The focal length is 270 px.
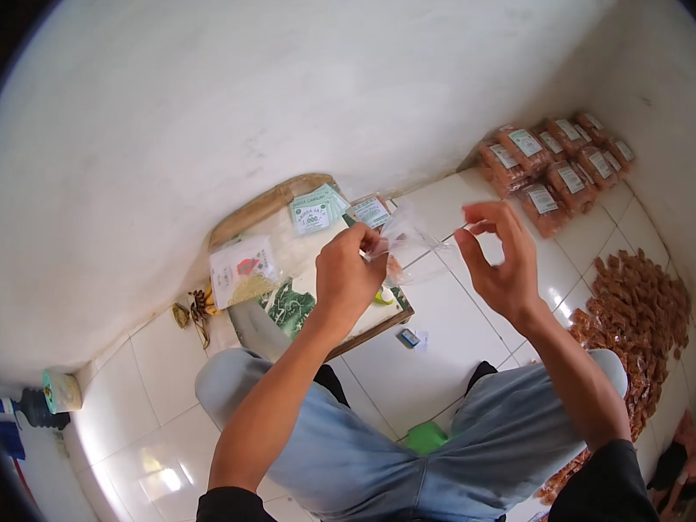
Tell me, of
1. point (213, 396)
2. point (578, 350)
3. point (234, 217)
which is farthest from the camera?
point (234, 217)

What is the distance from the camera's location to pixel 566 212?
675 mm

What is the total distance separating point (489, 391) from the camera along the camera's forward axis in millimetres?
493

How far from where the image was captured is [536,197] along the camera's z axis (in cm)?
71.8

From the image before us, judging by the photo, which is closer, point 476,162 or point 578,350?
point 578,350

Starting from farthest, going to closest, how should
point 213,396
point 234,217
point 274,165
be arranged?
point 234,217 → point 274,165 → point 213,396

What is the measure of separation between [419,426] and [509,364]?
31.1 centimetres

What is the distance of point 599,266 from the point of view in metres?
0.63

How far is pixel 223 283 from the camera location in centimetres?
61.8

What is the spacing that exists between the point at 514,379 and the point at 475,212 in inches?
16.59

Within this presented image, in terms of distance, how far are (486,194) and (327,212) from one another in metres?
0.55

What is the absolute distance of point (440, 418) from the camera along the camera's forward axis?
604 mm

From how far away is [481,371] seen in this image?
60.4 centimetres

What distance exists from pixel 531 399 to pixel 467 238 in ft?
0.98

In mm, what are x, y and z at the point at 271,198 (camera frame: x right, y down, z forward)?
(-193, -155, 638)

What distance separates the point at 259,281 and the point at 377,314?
285 millimetres

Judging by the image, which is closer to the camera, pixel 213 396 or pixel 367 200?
pixel 213 396

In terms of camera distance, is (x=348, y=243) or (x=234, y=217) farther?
(x=234, y=217)

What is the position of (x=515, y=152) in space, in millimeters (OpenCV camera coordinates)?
(532, -359, 686)

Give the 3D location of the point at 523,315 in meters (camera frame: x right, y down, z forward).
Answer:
(0.179, 0.055, 0.227)

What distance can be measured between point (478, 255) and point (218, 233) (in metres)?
0.62

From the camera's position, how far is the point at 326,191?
670mm

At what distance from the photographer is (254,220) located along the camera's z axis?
25.85 inches
